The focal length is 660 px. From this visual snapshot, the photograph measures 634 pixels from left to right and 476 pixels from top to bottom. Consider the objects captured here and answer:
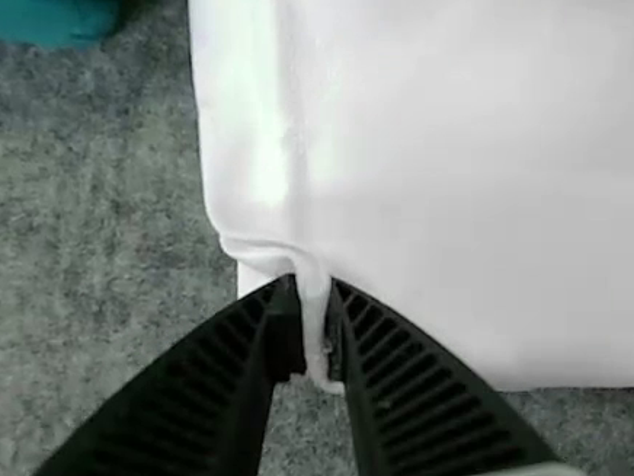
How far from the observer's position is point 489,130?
0.456 ft

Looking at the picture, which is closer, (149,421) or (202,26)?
(149,421)

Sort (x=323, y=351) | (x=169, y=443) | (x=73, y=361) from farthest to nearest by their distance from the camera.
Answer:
(x=73, y=361), (x=323, y=351), (x=169, y=443)

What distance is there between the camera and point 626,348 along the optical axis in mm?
144

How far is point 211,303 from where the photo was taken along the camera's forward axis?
0.497 feet

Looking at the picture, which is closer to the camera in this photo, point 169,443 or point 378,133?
point 169,443

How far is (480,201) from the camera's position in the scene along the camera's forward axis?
0.144m

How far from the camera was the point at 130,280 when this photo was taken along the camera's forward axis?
15.2 centimetres

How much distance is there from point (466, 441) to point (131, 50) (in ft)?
0.329

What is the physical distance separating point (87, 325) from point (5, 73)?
0.058 meters

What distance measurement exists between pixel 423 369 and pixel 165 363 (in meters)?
0.039

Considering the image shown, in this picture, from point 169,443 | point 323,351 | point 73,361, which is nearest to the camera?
point 169,443

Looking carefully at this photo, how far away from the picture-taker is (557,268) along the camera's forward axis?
0.144 metres

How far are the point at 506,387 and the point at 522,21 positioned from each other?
0.079 meters

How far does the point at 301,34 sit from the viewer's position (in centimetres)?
13.4

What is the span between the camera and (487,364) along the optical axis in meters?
0.147

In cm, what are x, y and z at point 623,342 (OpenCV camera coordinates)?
(6.6, 2.3, 14.4)

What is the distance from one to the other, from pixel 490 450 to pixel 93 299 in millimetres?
99

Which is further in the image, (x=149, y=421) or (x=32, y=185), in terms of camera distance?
(x=32, y=185)

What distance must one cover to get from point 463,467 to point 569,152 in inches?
3.17

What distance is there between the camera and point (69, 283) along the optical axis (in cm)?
15.3

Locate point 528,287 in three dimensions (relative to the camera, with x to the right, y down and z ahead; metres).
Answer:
(0.046, 0.011, 0.145)

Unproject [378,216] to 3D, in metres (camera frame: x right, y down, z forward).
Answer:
(0.014, -0.005, 0.145)
